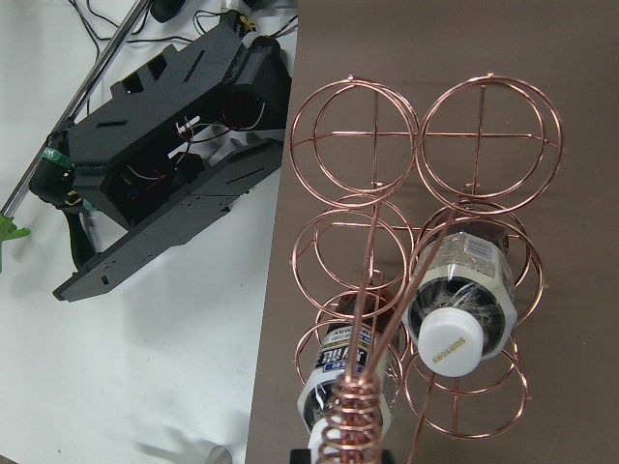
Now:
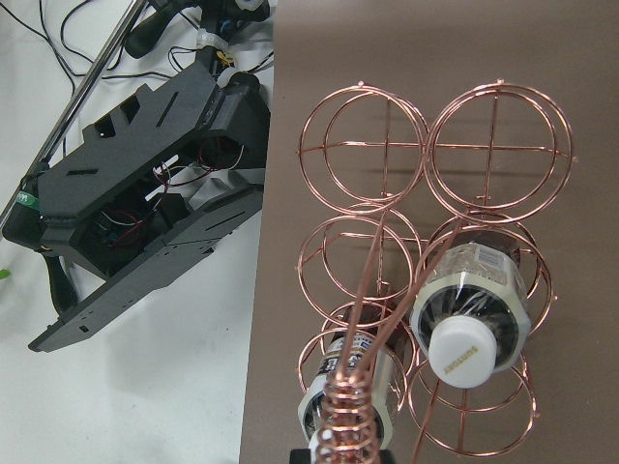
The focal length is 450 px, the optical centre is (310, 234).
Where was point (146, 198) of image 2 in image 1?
[169, 155]
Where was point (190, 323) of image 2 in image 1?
[205, 280]
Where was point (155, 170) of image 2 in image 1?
[178, 128]
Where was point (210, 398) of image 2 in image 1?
[223, 352]
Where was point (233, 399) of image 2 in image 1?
[245, 353]
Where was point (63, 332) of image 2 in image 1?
[86, 280]
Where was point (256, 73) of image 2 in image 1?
[278, 38]
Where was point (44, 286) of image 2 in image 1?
[64, 244]
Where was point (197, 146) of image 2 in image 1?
[220, 104]
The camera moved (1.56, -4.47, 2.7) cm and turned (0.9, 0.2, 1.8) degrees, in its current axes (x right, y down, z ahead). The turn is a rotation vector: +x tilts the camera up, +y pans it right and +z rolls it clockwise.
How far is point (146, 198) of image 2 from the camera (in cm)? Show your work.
Same point in image 1: (169, 155)
Lens distortion: small
With the camera's turn undone = (169, 155) rotated by (-0.9, -0.2, -1.8) degrees = (165, 167)
Parallax in y = 167 - 198 = -31 px
Pixels from centre = 167 - 234 = -67 px
Depth = (focal length * move down - pixels from centre * move ahead) / parallax = (450 * (-4.47) - (-67) * 2.7) / (-31) = (-2011.5 - (-180.9)) / (-31) = -1830.6 / (-31) = 59.1 cm
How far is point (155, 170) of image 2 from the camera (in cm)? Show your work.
Same point in image 1: (178, 128)
Lens distortion: small
With the camera's turn undone = (178, 128) rotated by (-0.9, -0.2, -1.8) degrees = (174, 140)
Parallax in y = 140 - 170 = -30 px
Pixels from centre = 140 - 234 = -94 px
Depth = (focal length * move down - pixels from centre * move ahead) / parallax = (450 * (-4.47) - (-94) * 2.7) / (-30) = (-2011.5 - (-253.8)) / (-30) = -1757.7 / (-30) = 58.6 cm
